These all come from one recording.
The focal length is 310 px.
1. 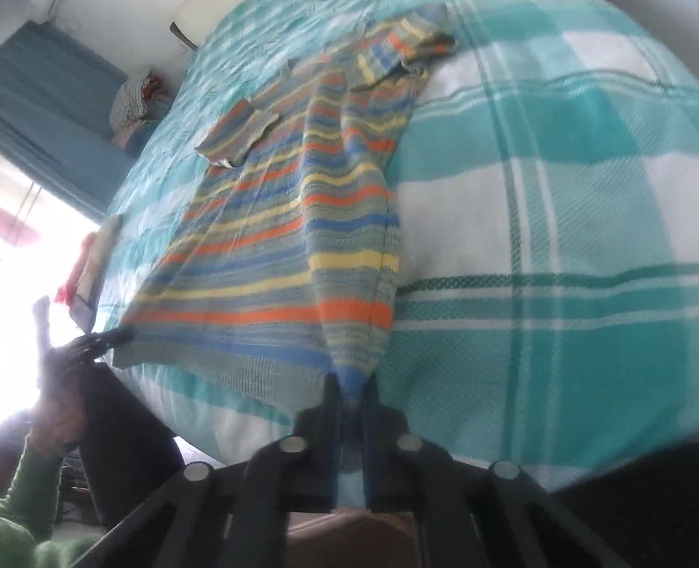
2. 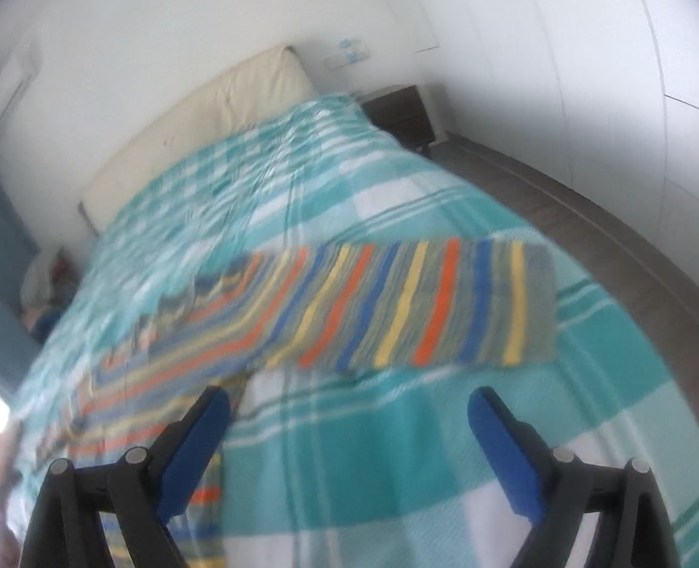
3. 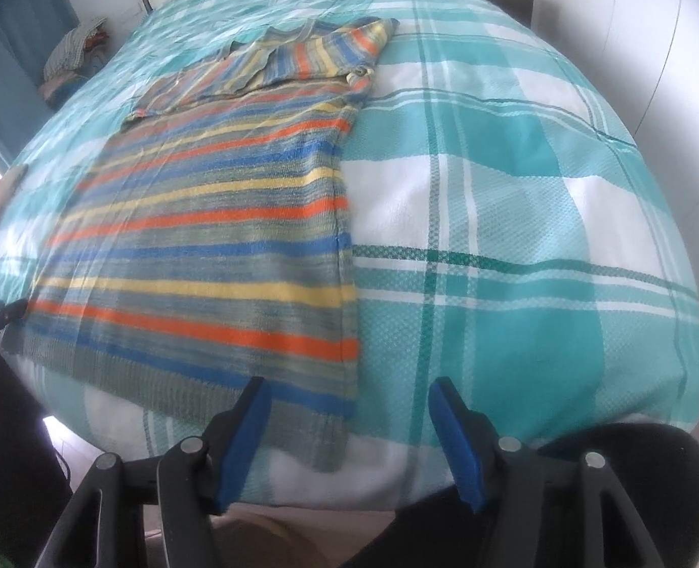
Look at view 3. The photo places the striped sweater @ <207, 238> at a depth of 182 millimetres.
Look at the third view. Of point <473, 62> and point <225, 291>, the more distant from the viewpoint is point <473, 62>.
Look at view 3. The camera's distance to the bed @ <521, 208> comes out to 161 millimetres.
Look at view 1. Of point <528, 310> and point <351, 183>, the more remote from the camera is point <351, 183>.
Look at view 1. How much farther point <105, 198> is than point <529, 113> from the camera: 1471 millimetres.
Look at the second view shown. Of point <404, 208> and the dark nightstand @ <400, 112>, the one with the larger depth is the dark nightstand @ <400, 112>.
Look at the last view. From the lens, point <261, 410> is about 97 millimetres away.
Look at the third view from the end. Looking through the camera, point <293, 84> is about 395 millimetres away.
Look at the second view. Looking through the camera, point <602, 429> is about 103 millimetres away.
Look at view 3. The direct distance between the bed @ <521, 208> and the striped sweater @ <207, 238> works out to 193 millimetres.
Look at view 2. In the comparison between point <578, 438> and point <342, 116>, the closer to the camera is point <578, 438>.
